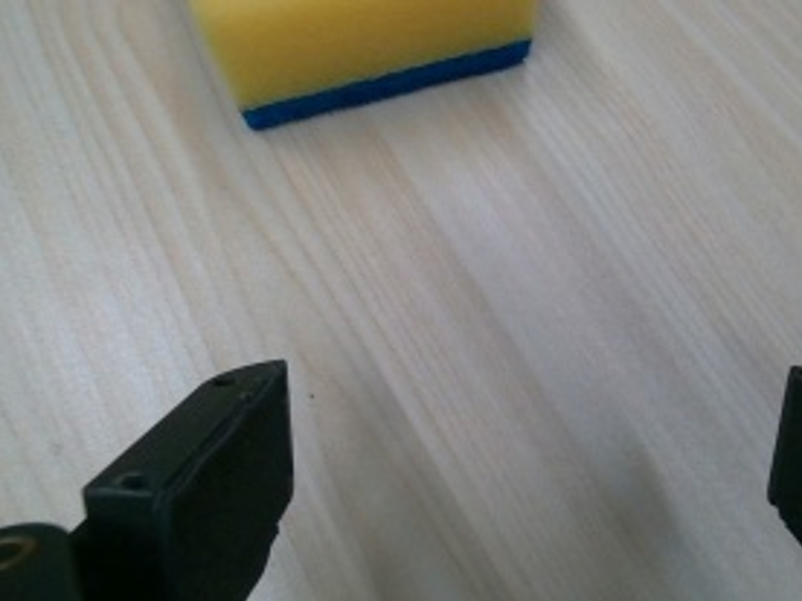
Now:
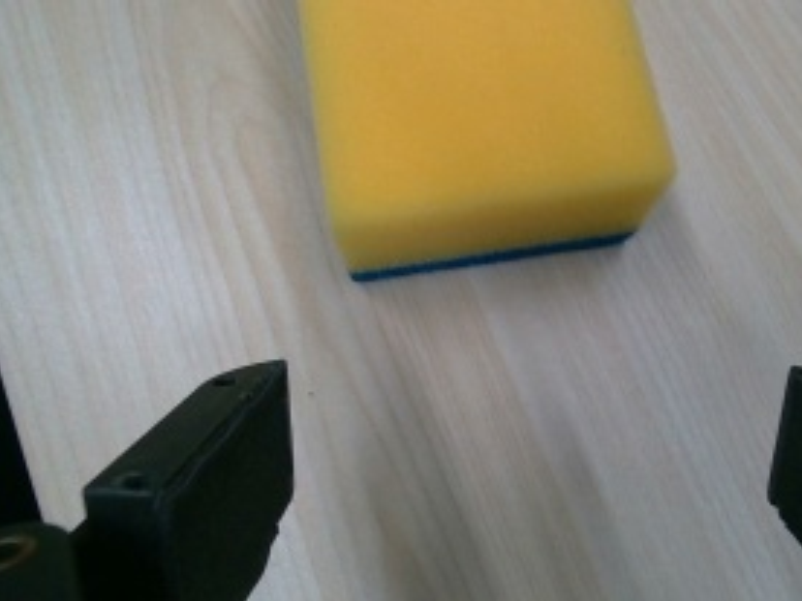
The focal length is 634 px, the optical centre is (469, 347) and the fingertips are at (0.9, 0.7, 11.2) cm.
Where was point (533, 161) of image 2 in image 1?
out of view
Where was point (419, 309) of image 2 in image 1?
[333, 166]
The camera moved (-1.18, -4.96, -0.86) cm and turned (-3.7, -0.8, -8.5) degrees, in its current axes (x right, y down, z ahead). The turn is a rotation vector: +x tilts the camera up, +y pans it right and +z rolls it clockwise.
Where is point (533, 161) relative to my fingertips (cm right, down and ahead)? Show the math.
Match in image 1: out of view, so can't triangulate
Estimated depth: about 12.4 cm
Right of the camera = (x - centre x) * depth / focal length = (533 - 469) * 12.4 / 634 = 1.3 cm
Down from the camera = (y - centre y) * depth / focal length = (161 - 347) * 12.4 / 634 = -3.6 cm
From the fingertips = (right, down, depth) - fingertips = (1.3, -3.6, 12.4) - (0.9, 0.7, 11.2) = (0.4, -4.3, 1.2) cm
Between the fingers? no
